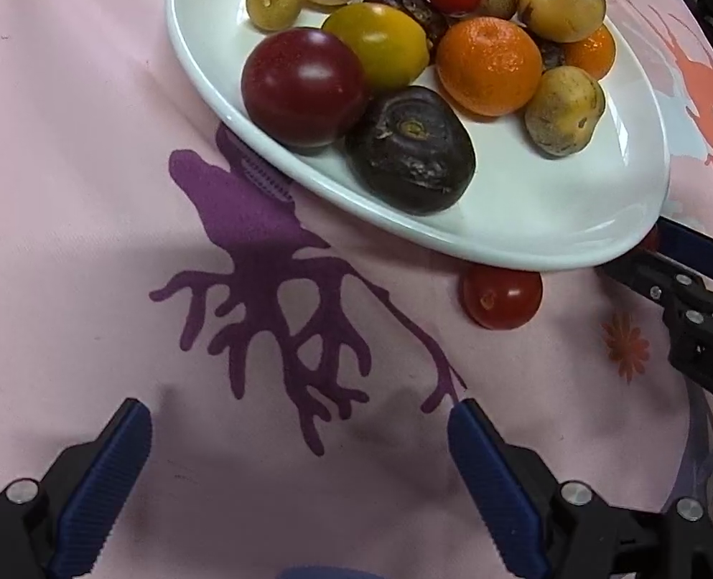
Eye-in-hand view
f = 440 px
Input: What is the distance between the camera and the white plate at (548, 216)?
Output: approx. 17.6 cm
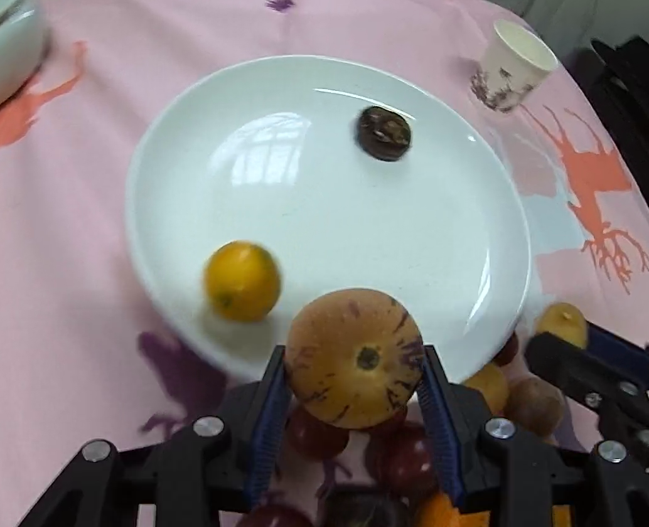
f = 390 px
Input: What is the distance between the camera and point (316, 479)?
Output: approx. 17.7 cm
